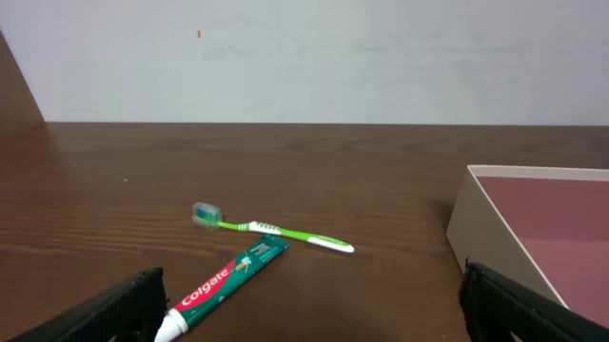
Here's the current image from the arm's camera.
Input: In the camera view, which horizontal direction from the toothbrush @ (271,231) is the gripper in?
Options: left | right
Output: right
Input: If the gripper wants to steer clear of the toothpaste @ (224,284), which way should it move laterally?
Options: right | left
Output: right
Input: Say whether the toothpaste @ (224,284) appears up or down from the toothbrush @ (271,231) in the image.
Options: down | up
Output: down
